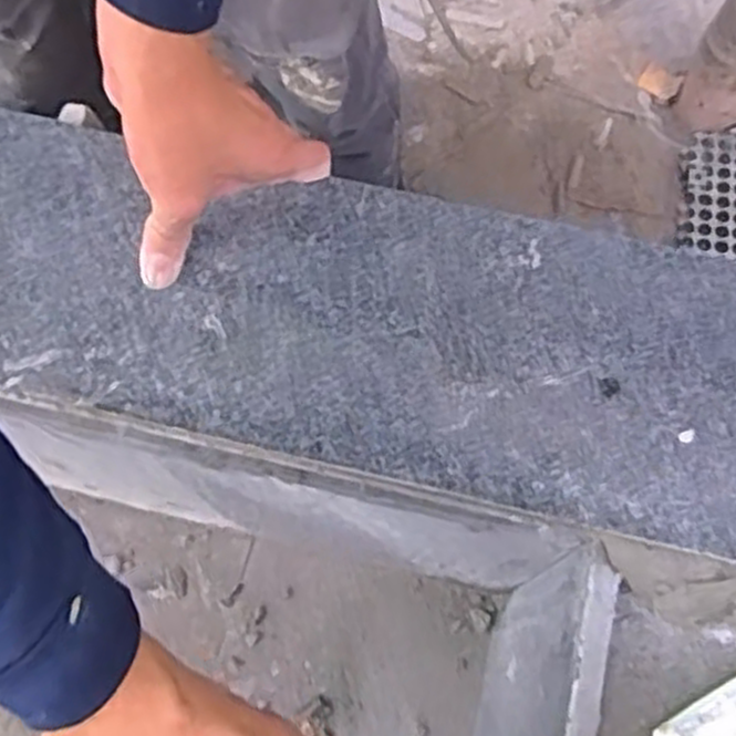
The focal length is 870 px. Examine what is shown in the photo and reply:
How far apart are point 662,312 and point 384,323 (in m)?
0.160

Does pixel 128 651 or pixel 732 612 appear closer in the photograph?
pixel 128 651

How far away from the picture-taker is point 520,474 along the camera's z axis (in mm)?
463

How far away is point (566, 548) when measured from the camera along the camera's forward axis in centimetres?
50.8

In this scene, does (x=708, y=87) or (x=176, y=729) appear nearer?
(x=176, y=729)

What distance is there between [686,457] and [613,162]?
86.6 cm

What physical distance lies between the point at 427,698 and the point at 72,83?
0.617m

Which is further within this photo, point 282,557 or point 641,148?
point 641,148

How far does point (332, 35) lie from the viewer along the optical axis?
647 mm

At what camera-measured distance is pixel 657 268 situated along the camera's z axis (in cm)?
50.4

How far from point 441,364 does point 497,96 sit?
91.8 centimetres

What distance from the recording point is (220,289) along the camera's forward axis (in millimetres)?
507

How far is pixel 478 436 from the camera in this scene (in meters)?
0.472

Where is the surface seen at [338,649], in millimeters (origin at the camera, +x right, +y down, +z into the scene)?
(-27, 261, 831)

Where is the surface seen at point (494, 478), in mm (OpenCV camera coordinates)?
(67, 58, 462)

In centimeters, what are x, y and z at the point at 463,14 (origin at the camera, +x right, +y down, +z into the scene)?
(14.9, -55.4, 133.7)

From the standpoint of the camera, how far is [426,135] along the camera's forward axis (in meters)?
1.280

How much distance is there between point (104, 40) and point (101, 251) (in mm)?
135

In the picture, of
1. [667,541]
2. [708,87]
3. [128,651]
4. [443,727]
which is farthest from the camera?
[708,87]

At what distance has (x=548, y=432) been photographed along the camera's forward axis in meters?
0.472

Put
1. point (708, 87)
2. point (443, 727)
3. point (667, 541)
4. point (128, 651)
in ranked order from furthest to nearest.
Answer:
1. point (708, 87)
2. point (443, 727)
3. point (667, 541)
4. point (128, 651)

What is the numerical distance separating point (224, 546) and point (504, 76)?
0.828 metres

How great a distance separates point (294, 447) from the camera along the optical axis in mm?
472
